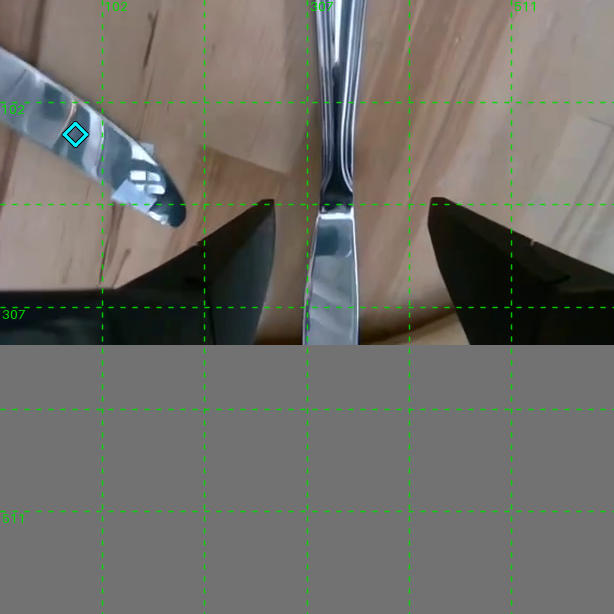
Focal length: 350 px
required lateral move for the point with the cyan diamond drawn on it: Left.
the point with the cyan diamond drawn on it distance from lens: 11.4 cm.
